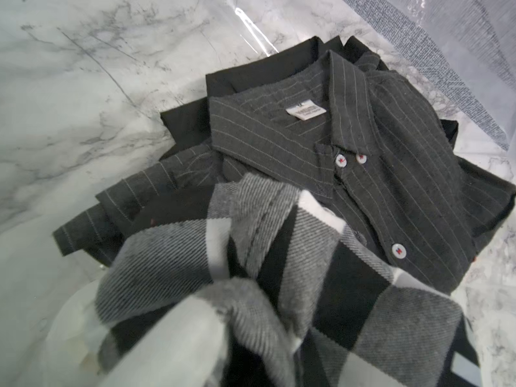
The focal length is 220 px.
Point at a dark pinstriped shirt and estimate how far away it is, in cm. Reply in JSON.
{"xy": [417, 199], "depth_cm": 17.5}
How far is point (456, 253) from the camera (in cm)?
17.5
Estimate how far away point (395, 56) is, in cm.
35.3
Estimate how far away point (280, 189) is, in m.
0.072
